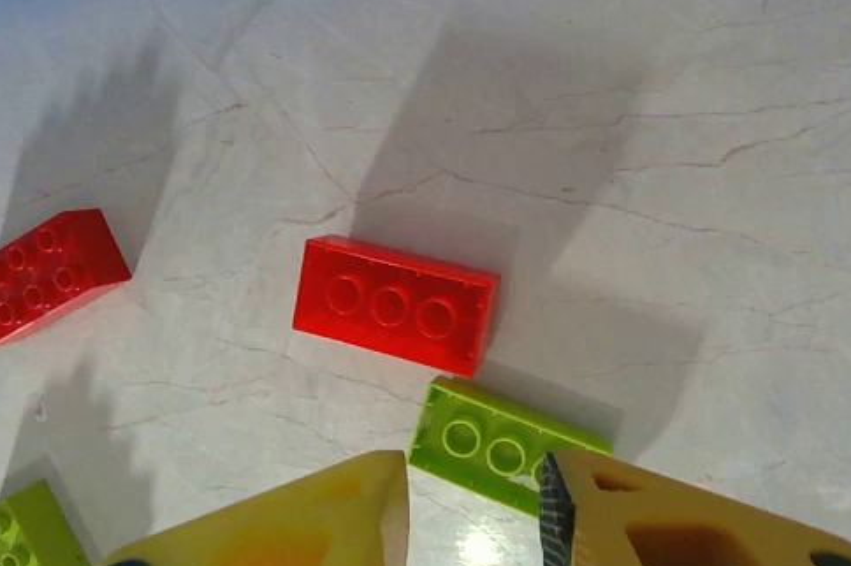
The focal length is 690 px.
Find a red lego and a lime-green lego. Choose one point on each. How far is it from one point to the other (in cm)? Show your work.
Red lego: pixel (64, 264), depth ≈ 25.7 cm
Lime-green lego: pixel (479, 440), depth ≈ 23.1 cm
Gap in the image plane ≈ 16.5 cm
Depth gap = 25.7 − 23.1 = 2.6 cm
Distance = √(gap in the image plane² + depth gap²) = √(16.5² + 2.6²) = 16.7 cm
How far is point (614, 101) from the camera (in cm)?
22.3
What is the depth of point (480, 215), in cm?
23.7
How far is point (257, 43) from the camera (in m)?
0.251
